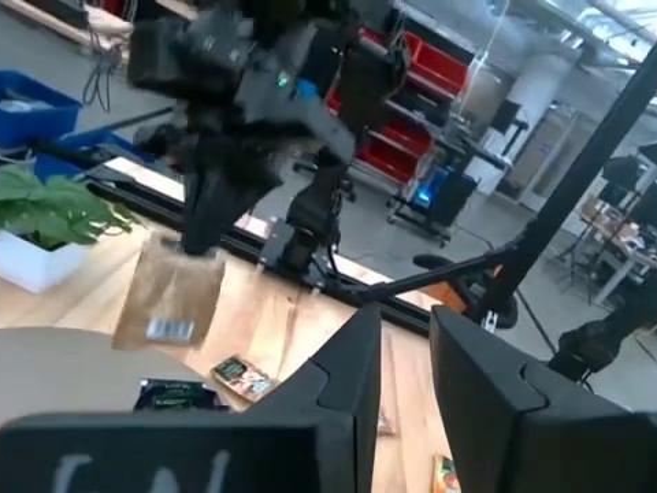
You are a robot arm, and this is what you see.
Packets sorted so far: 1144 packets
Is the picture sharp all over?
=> No, parts of it are blurry, including the robot arm holding the packet.
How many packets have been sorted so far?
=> So far, 1144 packets have been sorted.
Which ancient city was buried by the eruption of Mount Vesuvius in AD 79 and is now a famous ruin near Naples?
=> Pompeii
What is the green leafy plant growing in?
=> It is in a white pot on the left side of the table.
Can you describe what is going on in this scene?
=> A robot arm holds a brown packet above a light wooden table, with a few small packets lying around on and near it. A leafy plant in a white pot stands at the left, and the dark jaws of the camera's own gripper fill the bottom of the view. Behind the table is a workshop-like room with red bins, blue bins and various equipment.
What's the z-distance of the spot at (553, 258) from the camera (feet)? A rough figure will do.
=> 17 feet
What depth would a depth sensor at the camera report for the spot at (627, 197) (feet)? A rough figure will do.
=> 15 feet
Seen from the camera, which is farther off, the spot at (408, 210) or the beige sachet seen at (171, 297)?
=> The spot at (408, 210)
